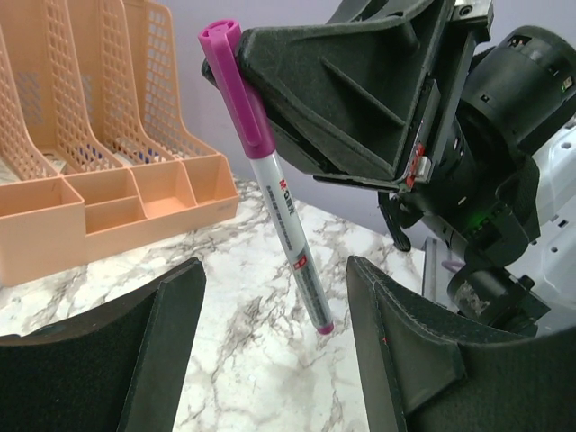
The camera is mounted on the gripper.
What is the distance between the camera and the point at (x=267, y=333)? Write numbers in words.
forty-one centimetres
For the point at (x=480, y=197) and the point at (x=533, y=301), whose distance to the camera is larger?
the point at (x=533, y=301)
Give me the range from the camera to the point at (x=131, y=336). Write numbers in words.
eight centimetres
